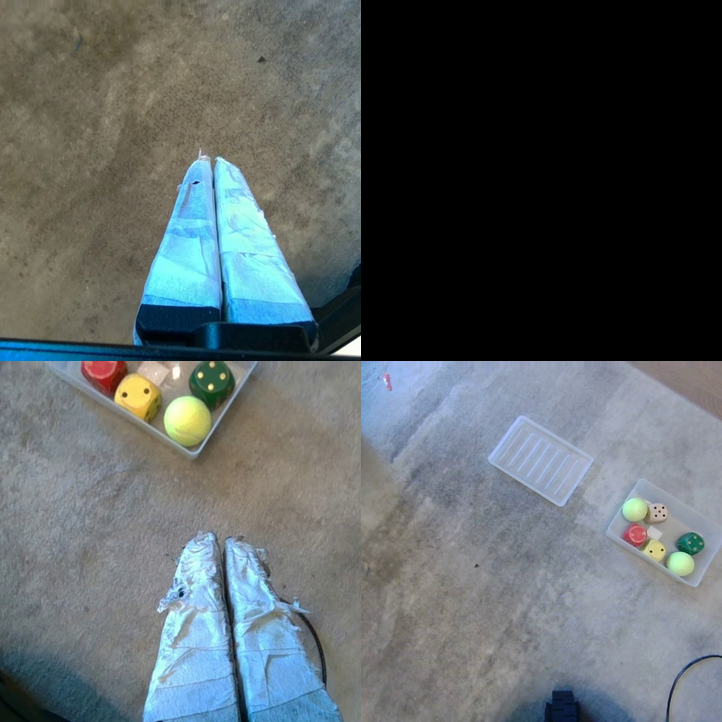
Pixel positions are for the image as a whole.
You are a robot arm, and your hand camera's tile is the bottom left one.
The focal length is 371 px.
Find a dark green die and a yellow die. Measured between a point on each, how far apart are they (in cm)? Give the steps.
Dark green die: at (211, 382), depth ~ 49.7 cm
Yellow die: at (138, 396), depth ~ 50.0 cm
Offset across the image ~ 10.1 cm
Depth offset = 50.0 - 49.7 = 0.3 cm
Total distance = sqrt(offset across the image**2 + depth offset**2) = sqrt(10.1**2 + 0.3**2) = 10.1 cm
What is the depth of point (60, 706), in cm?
56.4
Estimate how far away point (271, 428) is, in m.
0.55
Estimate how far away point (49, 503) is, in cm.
55.7
